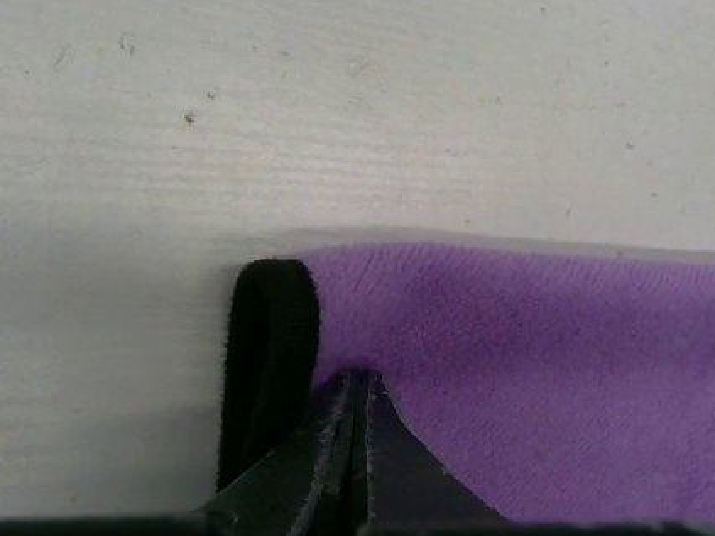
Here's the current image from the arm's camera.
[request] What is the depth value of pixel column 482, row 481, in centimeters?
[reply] About 16 cm.
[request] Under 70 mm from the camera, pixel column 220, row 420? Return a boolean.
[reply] false
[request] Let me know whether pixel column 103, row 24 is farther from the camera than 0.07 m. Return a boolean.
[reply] true
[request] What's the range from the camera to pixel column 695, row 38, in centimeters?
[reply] It's 19 cm away.
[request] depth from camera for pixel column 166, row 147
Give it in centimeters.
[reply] Looks like 14 cm.
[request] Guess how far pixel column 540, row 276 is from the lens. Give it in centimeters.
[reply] Maybe 16 cm.
